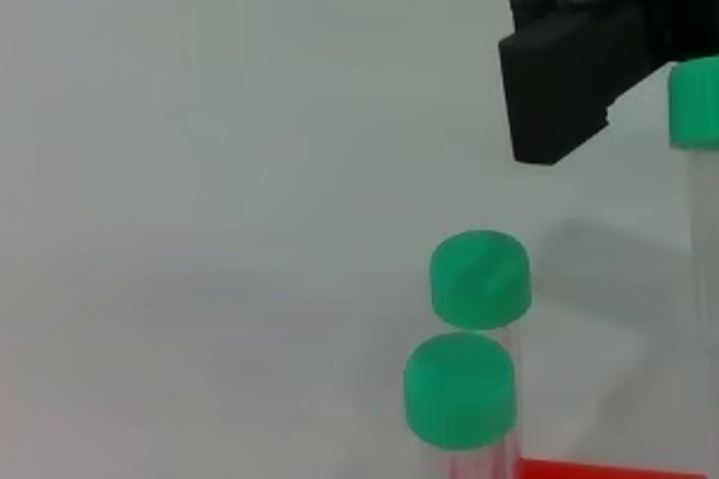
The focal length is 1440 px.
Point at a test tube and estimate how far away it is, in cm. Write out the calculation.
Position in the image: (456, 385)
Endpoints: (422, 466), (510, 464)
Span in pixels = sqrt((510 - 422)^2 + (466 - 464)^2) = 88 px
Physical span ≈ 1.7 cm
Distance = focal length * physical span / span in pixels = 1440 * 1.7 / 88 = 27.8 cm
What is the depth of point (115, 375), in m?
0.435
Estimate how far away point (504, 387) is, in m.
0.258
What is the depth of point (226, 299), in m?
0.467
